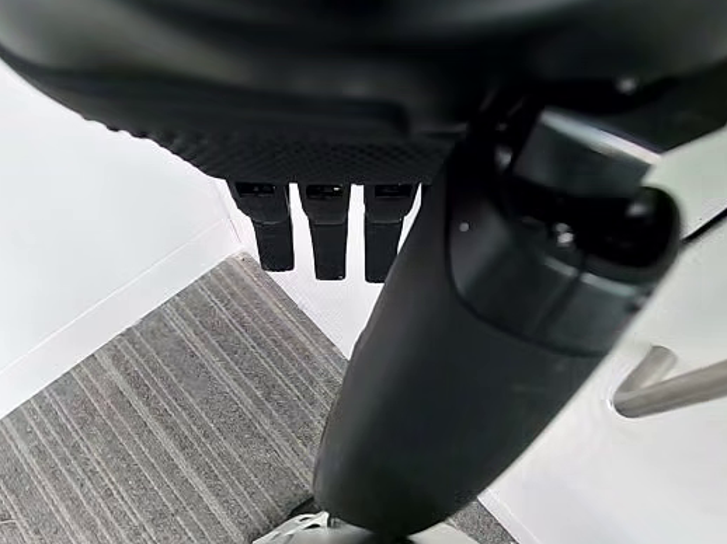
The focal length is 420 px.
Measured from the camera, the farther of the point at (243, 10) and the point at (100, 310) is the point at (100, 310).
The z-distance from the camera to the point at (52, 147) is 383mm.
From where the picture was taken, the point at (548, 112) is about 44mm away.
Seen from the camera, the point at (75, 368) lies further off than the point at (341, 432) by about 561mm.
The distance separating the point at (243, 10) and the point at (413, 368) is roughly 43mm.
The point at (413, 368) has a depth from the camera of 53mm.
